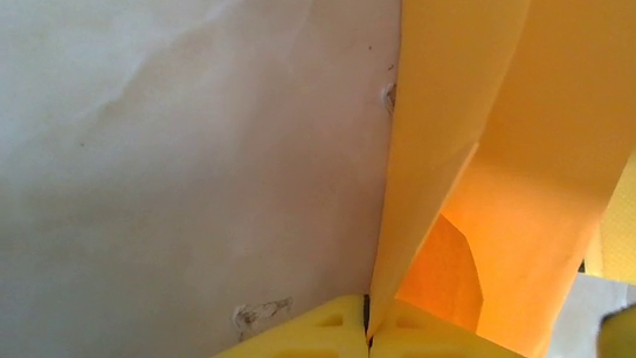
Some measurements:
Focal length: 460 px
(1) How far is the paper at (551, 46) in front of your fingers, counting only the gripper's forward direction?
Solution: around 2.7cm
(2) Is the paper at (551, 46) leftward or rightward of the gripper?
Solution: right
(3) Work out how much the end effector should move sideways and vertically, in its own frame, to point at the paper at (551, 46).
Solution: 3.8cm to the right, then 5.0cm up
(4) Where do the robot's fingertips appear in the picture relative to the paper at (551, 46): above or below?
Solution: below
